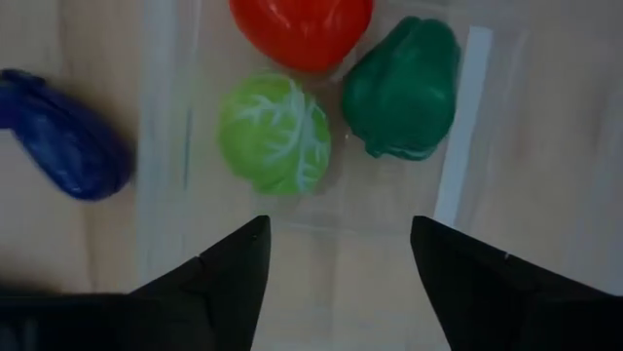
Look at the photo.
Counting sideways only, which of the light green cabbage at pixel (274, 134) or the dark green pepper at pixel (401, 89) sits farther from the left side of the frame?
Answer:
the dark green pepper
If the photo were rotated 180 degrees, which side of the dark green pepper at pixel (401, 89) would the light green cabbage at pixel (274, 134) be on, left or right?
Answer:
right
